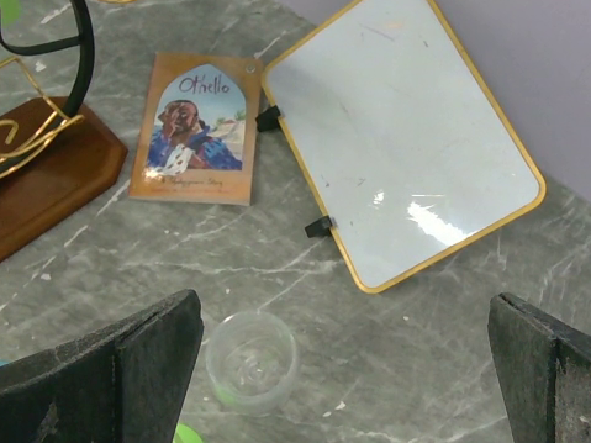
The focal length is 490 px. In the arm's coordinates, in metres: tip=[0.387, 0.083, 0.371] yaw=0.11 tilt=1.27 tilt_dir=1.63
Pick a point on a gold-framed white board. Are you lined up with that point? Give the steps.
Gold-framed white board: pixel (404, 135)
Going straight down, the gripper lands at: (300, 392)
Gap right in the picture ≈ 0.090 m
Gap up in the picture ≈ 0.250 m
Picture right, in the arm's axes = (cos(yaw), sin(yaw)) = (cos(0.11), sin(0.11)) = (0.994, 0.110)
Picture up, in the arm's axes = (-sin(yaw), cos(yaw)) = (-0.110, 0.994)
Move = gap right * picture right + gap up * picture up = 0.090 * (0.994, 0.110) + 0.250 * (-0.110, 0.994) = (0.062, 0.258) m
New position = tip + move = (0.387, 0.083) + (0.062, 0.258) = (0.449, 0.341) m
Length of the move = sqrt(0.062^2 + 0.258^2) = 0.265 m
Lined up (within 0.02 m)? 0.265 >= 0.02, so no
